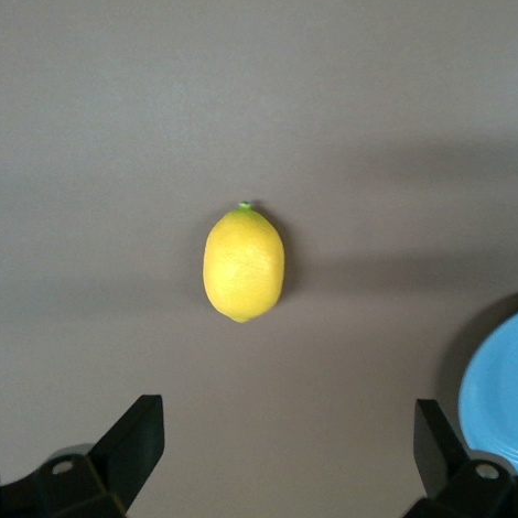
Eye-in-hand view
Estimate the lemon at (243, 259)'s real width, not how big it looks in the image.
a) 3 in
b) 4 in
a)
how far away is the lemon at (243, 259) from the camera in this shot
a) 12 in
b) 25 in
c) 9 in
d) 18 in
a)
